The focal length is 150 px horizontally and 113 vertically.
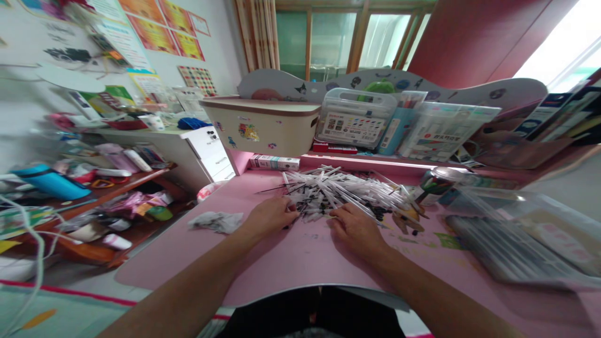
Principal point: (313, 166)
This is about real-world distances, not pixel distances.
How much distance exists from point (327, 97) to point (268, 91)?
0.605ft

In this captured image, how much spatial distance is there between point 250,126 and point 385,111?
300mm

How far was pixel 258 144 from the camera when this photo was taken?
32.1 cm

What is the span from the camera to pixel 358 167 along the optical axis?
0.544 m

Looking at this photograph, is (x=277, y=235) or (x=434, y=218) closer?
(x=277, y=235)

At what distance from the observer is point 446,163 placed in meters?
0.357

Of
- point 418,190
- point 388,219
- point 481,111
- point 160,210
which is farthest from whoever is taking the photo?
point 160,210

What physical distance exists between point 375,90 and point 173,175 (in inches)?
52.65

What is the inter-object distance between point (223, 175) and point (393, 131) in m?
1.186

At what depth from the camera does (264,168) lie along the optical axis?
55.3cm

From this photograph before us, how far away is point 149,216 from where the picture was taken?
0.910 m

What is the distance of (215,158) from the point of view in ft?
3.282

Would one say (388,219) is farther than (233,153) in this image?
No

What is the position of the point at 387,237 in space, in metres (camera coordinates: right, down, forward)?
(0.158, 0.201, 0.310)

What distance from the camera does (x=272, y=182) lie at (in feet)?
1.531

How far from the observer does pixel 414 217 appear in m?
0.365

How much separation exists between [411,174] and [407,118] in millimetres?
295

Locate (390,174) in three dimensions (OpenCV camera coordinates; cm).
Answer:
(27.7, 3.8, 52.2)

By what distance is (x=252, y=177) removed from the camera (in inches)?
19.59

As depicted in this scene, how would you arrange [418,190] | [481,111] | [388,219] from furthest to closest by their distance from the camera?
[418,190], [388,219], [481,111]

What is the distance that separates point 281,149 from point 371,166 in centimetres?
36.2

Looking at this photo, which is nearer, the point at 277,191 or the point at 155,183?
the point at 277,191

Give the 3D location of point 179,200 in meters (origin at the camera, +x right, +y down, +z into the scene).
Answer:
(-0.959, 0.325, 1.042)
